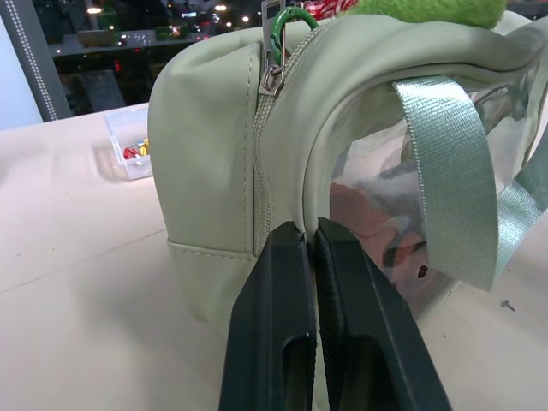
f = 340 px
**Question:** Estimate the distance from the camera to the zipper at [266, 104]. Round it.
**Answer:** 12 centimeters

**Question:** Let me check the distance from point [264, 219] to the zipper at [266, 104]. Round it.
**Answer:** 4 centimeters

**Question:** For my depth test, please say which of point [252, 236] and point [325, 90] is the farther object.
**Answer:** Point [252, 236]

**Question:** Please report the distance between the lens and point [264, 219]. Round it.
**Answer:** 13 centimeters

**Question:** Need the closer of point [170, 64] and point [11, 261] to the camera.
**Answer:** Point [170, 64]

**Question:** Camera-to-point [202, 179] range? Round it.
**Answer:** 14 centimeters

